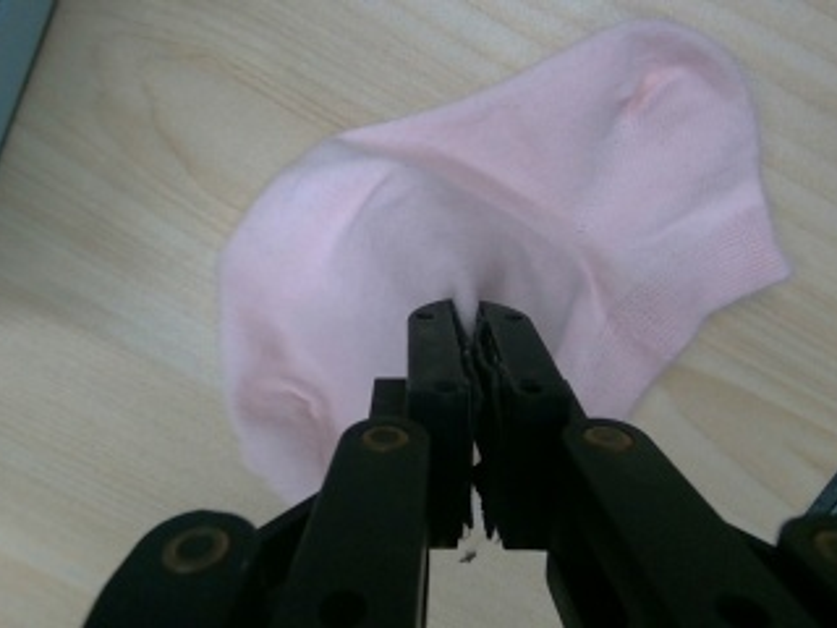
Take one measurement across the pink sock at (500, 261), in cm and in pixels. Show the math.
Actual size ≈ 14.6 cm
Edge pixels: (224, 354), (757, 176)
Apparent size = √((757 - 224)² + (354 - 176)²) = 562 px
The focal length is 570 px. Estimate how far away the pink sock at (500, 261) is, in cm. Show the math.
Distance from the camera = focal length × actual size / apparent size = 570 × 14.6 / 562 = 14.8 cm
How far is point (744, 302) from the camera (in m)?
0.148
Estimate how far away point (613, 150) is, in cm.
14.0
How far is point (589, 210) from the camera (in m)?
0.144
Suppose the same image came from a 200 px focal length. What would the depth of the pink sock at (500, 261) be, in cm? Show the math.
Distance from the camera = focal length × actual size / apparent size = 200 × 14.6 / 562 = 5.2 cm
